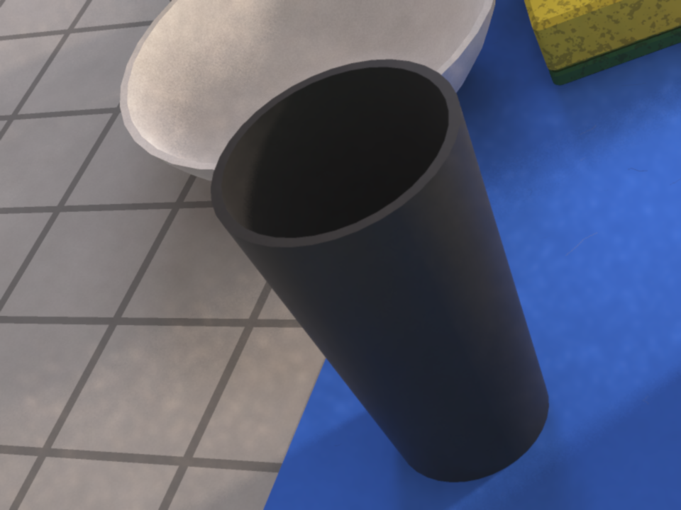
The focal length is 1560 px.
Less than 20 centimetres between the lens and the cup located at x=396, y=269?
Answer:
No.
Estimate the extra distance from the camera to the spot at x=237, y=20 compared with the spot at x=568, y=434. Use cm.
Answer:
17.6 centimetres.
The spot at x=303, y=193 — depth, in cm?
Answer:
42.5 centimetres.
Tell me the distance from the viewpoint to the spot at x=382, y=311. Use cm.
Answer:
38.5 centimetres.
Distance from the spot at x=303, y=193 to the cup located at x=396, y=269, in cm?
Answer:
5.9 centimetres.
